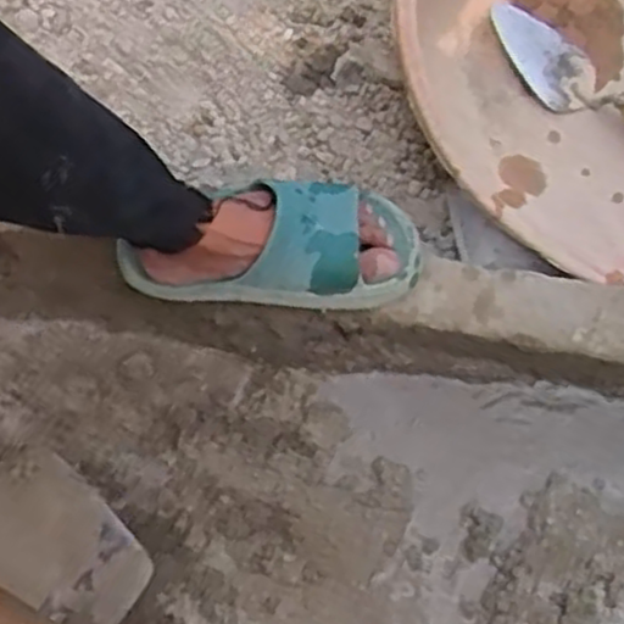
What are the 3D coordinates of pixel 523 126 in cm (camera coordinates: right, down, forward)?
(24.0, -21.1, 100.8)

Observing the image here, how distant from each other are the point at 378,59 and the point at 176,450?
0.489 metres

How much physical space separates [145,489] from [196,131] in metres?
0.396

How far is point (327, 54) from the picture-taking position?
40.65 inches

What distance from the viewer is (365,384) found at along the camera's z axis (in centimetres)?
97.9

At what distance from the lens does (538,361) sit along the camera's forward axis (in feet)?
3.014

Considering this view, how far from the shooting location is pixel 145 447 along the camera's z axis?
0.979m

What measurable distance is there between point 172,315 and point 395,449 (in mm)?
275

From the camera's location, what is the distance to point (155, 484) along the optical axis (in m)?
0.974

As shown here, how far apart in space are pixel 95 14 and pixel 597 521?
817 mm

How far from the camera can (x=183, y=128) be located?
3.379 feet

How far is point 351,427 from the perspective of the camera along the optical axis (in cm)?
96.8

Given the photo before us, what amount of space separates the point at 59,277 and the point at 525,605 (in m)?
0.585

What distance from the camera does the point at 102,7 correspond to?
1.105 m

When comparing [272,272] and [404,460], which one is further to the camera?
[404,460]

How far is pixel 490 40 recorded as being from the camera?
1.055 meters

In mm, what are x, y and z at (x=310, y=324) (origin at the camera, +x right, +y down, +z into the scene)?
(-1, 12, 925)

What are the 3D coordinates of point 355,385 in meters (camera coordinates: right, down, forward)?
(0.047, 0.078, 0.981)

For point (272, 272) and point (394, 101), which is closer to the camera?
point (272, 272)

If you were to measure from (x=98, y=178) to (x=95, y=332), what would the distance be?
322 millimetres

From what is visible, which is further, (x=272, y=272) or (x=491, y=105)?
(x=491, y=105)
